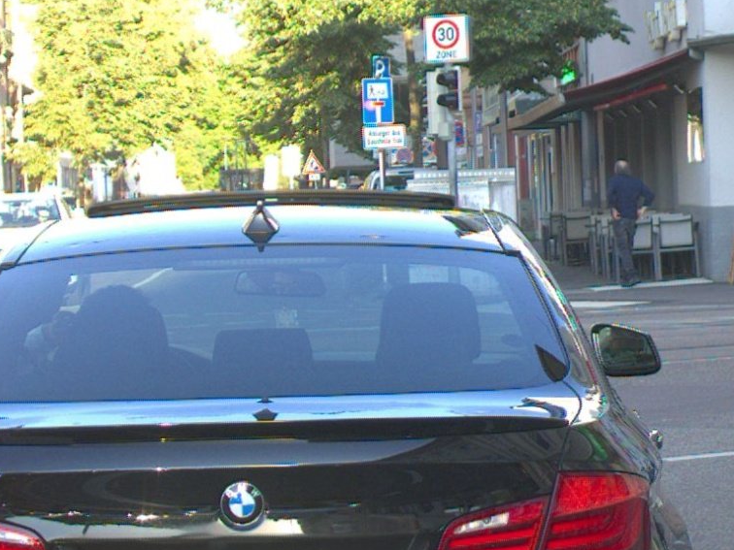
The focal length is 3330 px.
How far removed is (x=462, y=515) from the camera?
20.4 feet

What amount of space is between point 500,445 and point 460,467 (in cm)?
10

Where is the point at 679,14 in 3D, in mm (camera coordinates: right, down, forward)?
(4723, -3928, 50298)

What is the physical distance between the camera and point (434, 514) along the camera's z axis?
610 cm

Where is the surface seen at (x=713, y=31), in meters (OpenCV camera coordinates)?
(4.88, -3.41, 46.90)

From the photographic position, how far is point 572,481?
20.3 ft

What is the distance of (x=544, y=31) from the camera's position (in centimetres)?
4673

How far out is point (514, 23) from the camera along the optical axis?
46861mm

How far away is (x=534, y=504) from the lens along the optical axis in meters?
6.23

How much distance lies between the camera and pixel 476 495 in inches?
242

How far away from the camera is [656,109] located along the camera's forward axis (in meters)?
55.4

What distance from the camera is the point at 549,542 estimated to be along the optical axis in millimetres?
6168

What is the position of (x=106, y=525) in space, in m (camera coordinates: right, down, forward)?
(-0.51, 0.49, 6.52)
